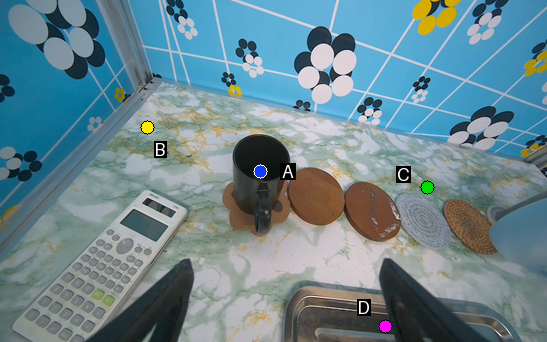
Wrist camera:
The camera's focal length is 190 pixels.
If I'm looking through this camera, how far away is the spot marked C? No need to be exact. 17 in.
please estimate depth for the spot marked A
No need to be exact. 13 in.
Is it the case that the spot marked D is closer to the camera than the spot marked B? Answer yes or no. Yes.
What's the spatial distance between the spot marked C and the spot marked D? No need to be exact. 12 in.
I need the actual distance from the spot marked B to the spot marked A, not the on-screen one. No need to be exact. 10 in.
